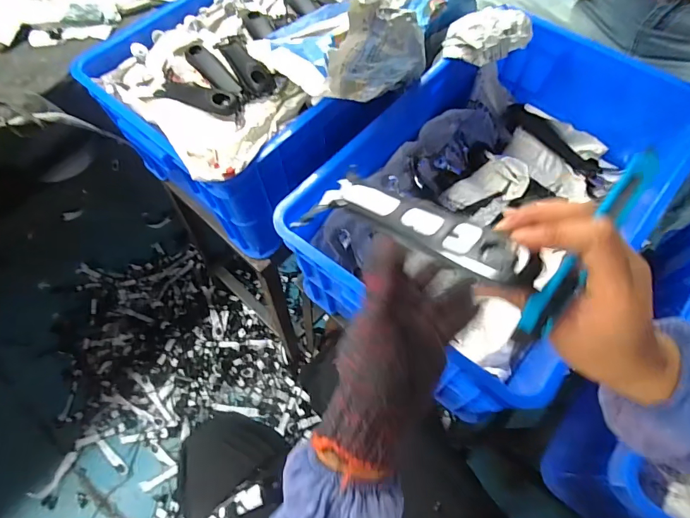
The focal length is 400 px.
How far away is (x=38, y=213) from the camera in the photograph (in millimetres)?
1240

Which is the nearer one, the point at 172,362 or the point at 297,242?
the point at 297,242

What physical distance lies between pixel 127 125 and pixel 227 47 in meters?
0.214

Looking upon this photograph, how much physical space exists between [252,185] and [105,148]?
45.53 inches

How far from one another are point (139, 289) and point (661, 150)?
1.254 m

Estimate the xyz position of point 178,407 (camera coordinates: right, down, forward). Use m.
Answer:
(-0.434, 0.387, 1.046)

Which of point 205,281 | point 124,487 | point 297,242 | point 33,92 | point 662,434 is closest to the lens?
point 662,434

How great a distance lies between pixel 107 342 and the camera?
112.1 centimetres

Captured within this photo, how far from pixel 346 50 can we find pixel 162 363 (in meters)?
0.965

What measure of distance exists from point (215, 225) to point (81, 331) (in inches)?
30.91

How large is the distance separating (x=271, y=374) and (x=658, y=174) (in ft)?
3.072

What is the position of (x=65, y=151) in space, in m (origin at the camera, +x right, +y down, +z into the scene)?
(-0.888, -0.342, 1.273)

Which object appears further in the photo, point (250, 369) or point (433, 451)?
point (250, 369)

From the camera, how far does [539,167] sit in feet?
2.278

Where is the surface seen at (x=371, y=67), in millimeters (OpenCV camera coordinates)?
(31, -220, 461)

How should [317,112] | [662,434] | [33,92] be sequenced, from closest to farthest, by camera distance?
[662,434] < [317,112] < [33,92]

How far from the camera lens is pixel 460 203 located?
0.638 meters

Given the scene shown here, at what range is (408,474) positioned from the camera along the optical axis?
459 mm

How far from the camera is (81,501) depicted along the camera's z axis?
982 millimetres

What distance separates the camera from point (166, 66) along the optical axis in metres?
0.622

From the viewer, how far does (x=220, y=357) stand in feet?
3.527

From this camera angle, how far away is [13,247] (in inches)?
47.25

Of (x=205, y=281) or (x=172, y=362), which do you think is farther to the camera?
(x=205, y=281)
